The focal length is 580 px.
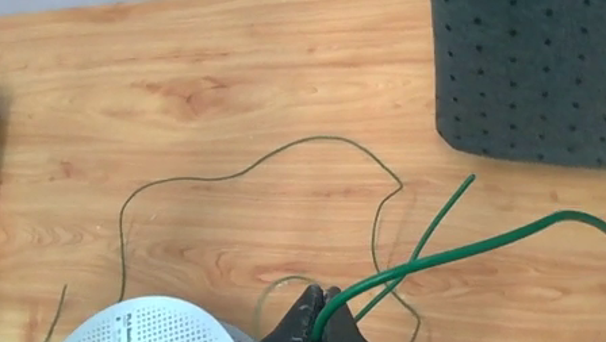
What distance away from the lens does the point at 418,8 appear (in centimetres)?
59.6

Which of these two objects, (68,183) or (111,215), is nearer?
(111,215)

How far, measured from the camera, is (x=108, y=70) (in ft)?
2.365

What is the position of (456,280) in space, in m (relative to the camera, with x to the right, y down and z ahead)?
(0.122, 0.087, 0.447)

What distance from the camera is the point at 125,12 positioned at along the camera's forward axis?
76.3 centimetres

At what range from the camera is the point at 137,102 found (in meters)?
0.678

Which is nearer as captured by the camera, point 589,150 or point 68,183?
point 589,150

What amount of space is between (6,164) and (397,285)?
497 mm

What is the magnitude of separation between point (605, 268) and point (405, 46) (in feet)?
0.932

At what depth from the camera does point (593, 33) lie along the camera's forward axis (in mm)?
324

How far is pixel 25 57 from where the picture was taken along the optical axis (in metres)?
0.795

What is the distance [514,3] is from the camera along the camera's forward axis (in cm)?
32.6

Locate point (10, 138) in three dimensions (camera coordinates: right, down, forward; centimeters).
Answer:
(-34.8, -3.7, 72.8)

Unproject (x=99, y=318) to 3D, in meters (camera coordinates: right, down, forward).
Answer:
(-0.162, 0.119, 0.471)

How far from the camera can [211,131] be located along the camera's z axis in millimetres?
616

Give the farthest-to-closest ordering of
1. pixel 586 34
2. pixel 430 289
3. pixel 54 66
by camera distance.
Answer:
pixel 54 66 → pixel 430 289 → pixel 586 34

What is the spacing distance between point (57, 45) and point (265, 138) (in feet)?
1.187

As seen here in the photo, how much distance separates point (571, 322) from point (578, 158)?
0.119 m

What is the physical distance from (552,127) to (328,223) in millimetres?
207

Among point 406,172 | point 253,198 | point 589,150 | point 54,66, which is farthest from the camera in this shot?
point 54,66

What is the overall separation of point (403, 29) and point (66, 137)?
398 millimetres

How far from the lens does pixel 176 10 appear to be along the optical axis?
2.392 feet
